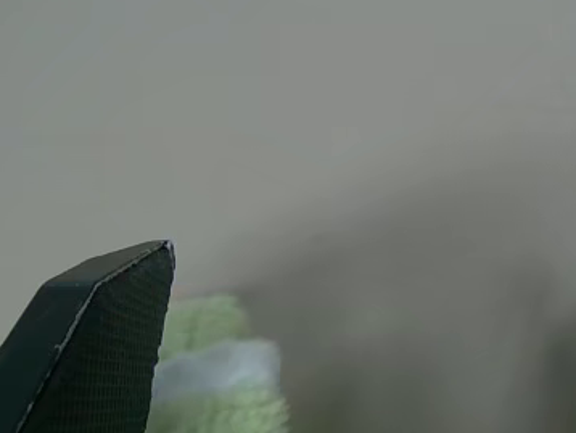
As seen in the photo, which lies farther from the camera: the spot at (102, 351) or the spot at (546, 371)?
spot at (546, 371)
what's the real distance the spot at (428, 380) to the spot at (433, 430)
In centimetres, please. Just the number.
1.1
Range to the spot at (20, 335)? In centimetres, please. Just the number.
6.9
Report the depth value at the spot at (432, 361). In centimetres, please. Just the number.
13.6
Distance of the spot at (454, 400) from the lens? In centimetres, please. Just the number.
12.9
